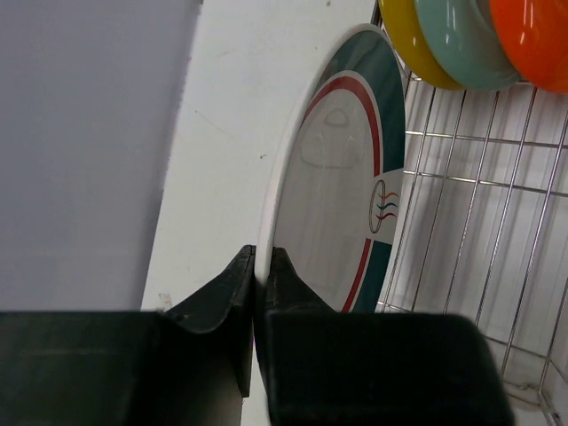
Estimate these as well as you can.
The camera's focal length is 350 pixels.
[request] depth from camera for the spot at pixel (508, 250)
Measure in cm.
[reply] 31.4 cm
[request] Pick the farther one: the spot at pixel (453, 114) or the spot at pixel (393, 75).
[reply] the spot at pixel (453, 114)
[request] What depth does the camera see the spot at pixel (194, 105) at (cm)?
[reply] 52.8 cm
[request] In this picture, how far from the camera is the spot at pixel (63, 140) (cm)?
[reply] 42.4 cm
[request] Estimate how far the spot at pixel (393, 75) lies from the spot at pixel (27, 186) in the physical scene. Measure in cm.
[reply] 41.4 cm
